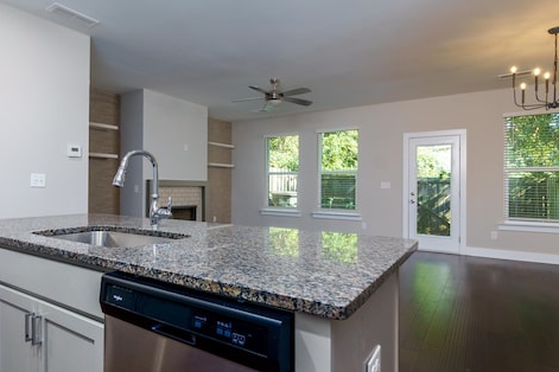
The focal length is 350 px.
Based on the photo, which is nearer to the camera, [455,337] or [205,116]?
[455,337]

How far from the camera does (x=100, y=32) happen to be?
337 cm

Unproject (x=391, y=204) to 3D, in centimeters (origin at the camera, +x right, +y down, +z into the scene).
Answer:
(193, 33, 629)

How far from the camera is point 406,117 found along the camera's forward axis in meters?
6.20

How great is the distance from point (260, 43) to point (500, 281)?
3800mm

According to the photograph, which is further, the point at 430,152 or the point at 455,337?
the point at 430,152

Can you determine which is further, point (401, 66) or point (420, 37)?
point (401, 66)

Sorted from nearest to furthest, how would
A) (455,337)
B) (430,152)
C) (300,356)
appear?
1. (300,356)
2. (455,337)
3. (430,152)

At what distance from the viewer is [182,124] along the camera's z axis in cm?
610

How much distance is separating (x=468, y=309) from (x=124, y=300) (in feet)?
10.5

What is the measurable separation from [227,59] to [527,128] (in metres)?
4.44

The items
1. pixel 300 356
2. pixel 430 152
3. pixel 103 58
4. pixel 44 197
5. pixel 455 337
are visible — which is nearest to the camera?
pixel 300 356

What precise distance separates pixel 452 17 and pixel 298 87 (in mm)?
2427

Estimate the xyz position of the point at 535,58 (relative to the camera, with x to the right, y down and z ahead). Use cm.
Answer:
(285, -142, 417)

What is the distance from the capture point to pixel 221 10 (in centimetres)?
302

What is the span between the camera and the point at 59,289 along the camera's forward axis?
1139 mm

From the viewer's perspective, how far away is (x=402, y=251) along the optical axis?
1.18m

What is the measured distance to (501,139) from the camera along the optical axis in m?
5.52

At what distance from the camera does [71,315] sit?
43.2 inches

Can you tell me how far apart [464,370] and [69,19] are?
4.08m

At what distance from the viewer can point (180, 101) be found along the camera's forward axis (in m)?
6.08

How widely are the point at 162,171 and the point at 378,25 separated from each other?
152 inches

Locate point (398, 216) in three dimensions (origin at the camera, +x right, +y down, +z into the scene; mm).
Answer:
(2033, 530, 6219)
